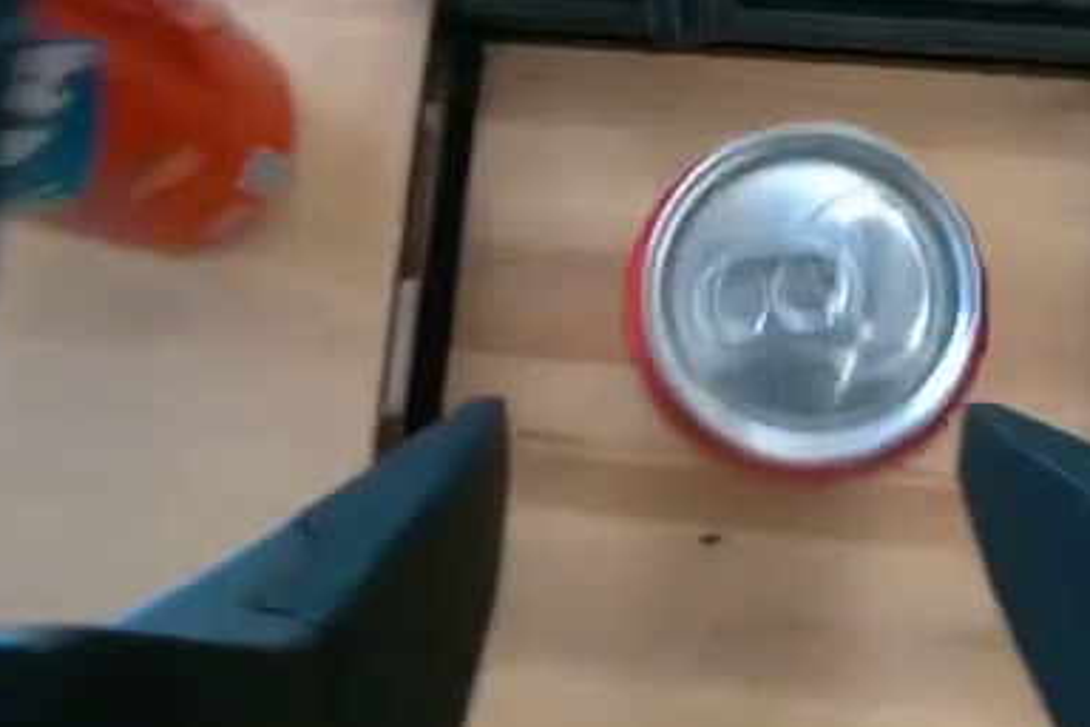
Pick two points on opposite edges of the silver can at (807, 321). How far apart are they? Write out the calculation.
Real size ≈ 7.7 cm
Edge pixels: (807, 126), (807, 475)
Apparent size = 475 - 126 = 349 px
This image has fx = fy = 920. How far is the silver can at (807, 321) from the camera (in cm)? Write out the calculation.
Distance = focal length × real size / apparent size = 920 × 7.7 / 349 = 20.3 cm
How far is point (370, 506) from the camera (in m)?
0.07
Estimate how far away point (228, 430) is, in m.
0.24
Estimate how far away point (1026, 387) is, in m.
0.27
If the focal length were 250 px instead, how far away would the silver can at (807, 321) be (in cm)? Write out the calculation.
Distance = focal length × real size / apparent size = 250 × 7.7 / 349 = 5.5 cm
